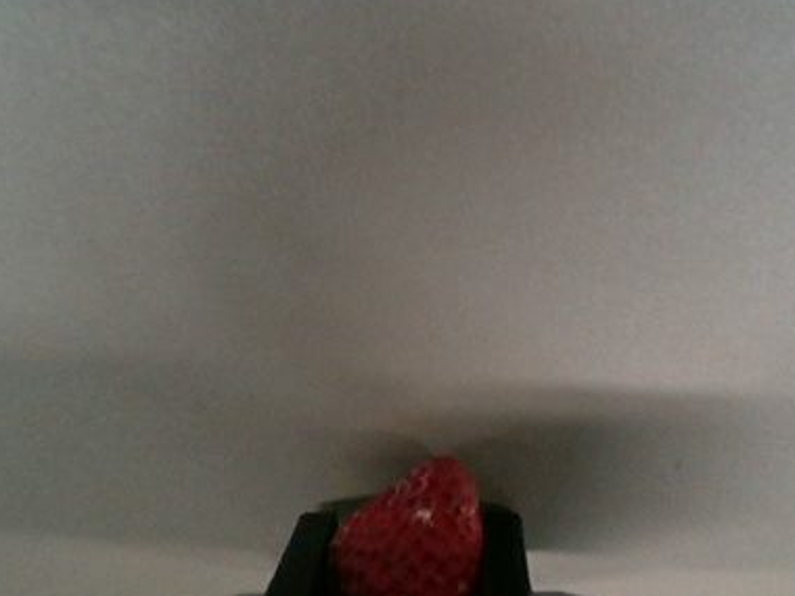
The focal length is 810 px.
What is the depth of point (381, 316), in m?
0.135
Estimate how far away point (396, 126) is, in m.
0.119
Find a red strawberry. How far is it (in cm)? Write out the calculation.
Position in the image: (409, 563)
Edges: (327, 568), (480, 568)
Apparent size = 480 - 327 = 153 px
Actual size ≈ 2.6 cm
Depth = focal length × actual size / apparent size = 810 × 2.6 / 153 = 13.8 cm
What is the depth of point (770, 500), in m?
0.149
